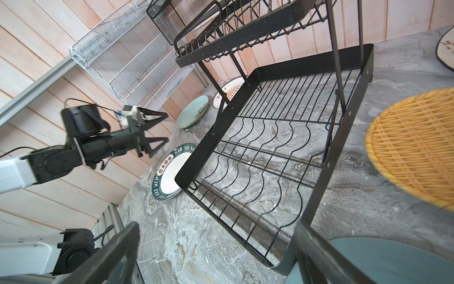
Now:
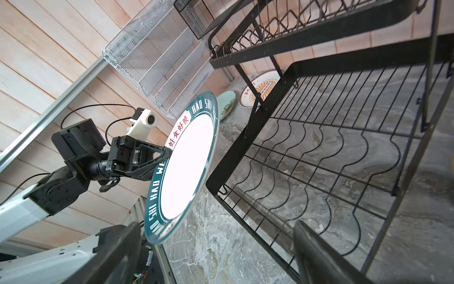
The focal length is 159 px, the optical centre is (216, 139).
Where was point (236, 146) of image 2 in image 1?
[204, 143]
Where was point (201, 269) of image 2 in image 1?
[169, 263]
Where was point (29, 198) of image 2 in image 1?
moved
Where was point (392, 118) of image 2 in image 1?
[329, 112]
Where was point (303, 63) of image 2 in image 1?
[263, 68]
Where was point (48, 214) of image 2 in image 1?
moved
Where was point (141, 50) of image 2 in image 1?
[113, 52]
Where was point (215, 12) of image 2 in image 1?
[187, 21]
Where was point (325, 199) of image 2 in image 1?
[279, 182]
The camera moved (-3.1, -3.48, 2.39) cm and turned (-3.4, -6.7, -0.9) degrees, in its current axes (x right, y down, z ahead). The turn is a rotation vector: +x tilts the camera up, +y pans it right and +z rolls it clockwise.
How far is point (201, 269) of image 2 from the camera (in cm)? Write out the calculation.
Same point in image 1: (169, 263)
Lens distortion: small, but non-square pixels can throw off triangulation
Estimated depth ≈ 34.8 cm
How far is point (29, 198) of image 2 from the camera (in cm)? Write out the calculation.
Same point in image 1: it moved, so can't triangulate
Estimated depth ≈ 28.4 cm
